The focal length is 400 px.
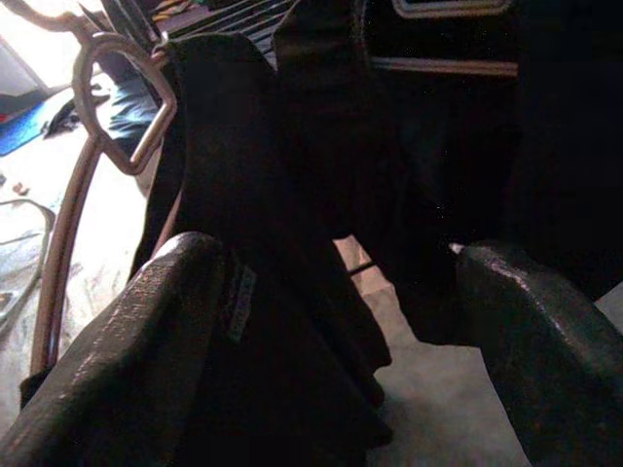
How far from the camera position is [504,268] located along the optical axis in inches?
3.11

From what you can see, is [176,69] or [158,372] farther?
[176,69]

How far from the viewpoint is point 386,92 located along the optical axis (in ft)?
1.03

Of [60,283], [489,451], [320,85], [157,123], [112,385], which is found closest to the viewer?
[112,385]

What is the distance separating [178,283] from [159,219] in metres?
0.15

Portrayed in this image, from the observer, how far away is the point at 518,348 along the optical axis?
73 mm

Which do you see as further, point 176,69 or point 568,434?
point 176,69

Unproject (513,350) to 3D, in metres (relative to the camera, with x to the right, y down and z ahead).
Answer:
(0.038, 0.022, 0.075)

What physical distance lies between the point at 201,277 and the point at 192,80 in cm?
18.8

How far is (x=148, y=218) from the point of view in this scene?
0.21 metres

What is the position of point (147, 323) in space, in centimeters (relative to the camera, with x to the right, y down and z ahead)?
(-2.7, 1.4, 6.3)

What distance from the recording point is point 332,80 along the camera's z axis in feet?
1.04

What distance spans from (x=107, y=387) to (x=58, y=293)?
125 millimetres

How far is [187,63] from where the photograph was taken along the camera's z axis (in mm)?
236

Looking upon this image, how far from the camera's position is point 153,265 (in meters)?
0.08

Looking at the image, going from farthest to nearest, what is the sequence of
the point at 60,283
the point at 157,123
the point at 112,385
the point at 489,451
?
the point at 489,451, the point at 157,123, the point at 60,283, the point at 112,385

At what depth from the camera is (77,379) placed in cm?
5.5

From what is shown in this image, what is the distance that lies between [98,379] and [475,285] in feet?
0.25

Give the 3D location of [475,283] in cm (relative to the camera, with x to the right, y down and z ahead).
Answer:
(3.7, 1.2, 9.1)

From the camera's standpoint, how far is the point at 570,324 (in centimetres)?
6.2

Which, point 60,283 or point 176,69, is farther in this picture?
point 176,69

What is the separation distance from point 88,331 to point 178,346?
0.02 meters

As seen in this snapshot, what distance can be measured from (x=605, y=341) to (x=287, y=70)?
29.8 centimetres
